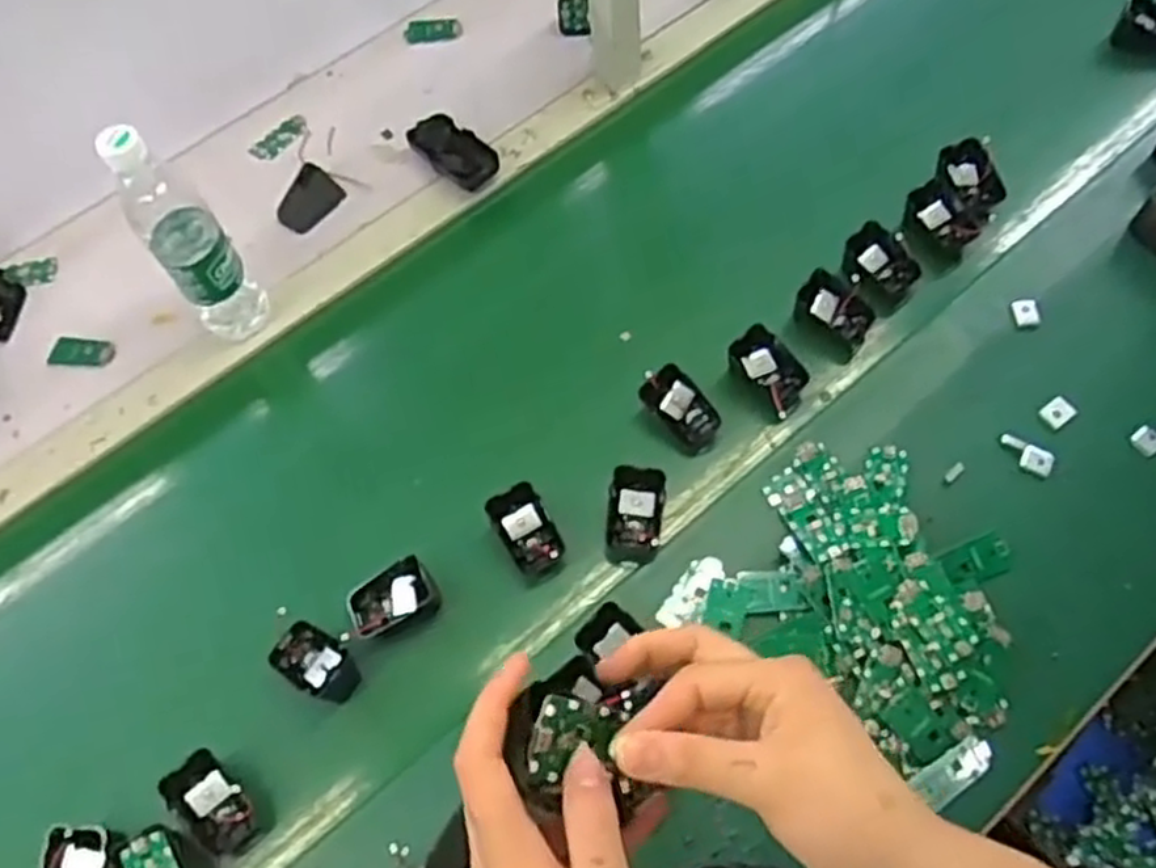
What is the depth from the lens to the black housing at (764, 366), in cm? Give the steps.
Opposite edges: (734, 340), (797, 406)
Real size across the view ≈ 7.8 cm
Size in pixels = √((797 - 734)² + (406 - 340)²) = 91 px
Focal length ≈ 920 px
Depth = focal length × real size / size in pixels = 920 × 7.8 / 91 = 78.9 cm
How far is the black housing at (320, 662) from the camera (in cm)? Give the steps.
Opposite edges: (281, 636), (355, 690)
Real size across the view ≈ 7.1 cm
Size in pixels = √((355 - 281)² + (690 - 636)²) = 92 px
Depth = focal length × real size / size in pixels = 920 × 7.1 / 92 = 71.0 cm
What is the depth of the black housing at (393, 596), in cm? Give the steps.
Opposite edges: (351, 633), (438, 589)
Real size across the view ≈ 7.6 cm
Size in pixels = √((438 - 351)² + (633 - 589)²) = 97 px
Depth = focal length × real size / size in pixels = 920 × 7.6 / 97 = 72.1 cm
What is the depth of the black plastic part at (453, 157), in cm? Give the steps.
Opposite edges: (417, 122), (488, 181)
Real size across the view ≈ 9.5 cm
Size in pixels = √((488 - 417)² + (181 - 122)²) = 92 px
Depth = focal length × real size / size in pixels = 920 × 9.5 / 92 = 95.0 cm
